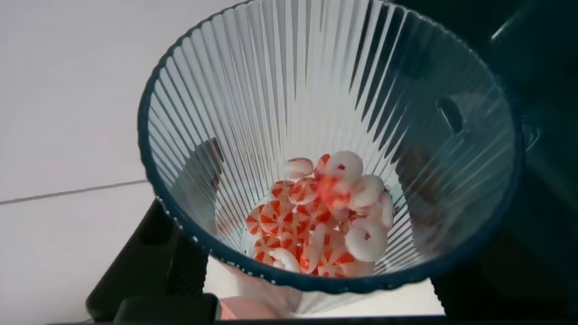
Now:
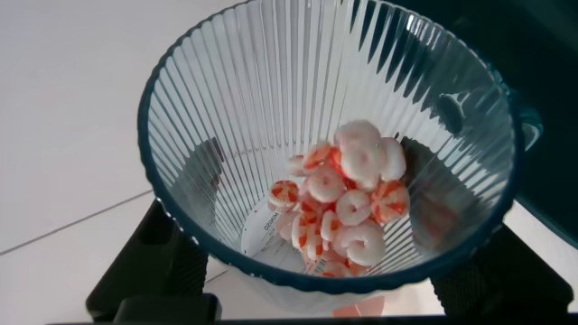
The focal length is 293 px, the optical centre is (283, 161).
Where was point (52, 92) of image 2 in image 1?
out of view
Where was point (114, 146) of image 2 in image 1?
[0, 130]
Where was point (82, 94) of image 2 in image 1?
out of view
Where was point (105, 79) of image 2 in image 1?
[22, 46]
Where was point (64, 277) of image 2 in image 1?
out of view
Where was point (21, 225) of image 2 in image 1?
out of view
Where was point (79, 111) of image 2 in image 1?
out of view
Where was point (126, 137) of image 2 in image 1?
[24, 123]
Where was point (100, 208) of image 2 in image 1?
out of view
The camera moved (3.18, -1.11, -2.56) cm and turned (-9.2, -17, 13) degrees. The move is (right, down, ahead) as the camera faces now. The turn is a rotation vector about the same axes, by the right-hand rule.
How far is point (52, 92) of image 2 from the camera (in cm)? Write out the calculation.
Same point in image 1: out of view, so can't triangulate
Depth by eye: about 35.9 cm
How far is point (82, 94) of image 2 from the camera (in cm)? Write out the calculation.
Same point in image 1: out of view, so can't triangulate
Depth by eye: about 37.4 cm
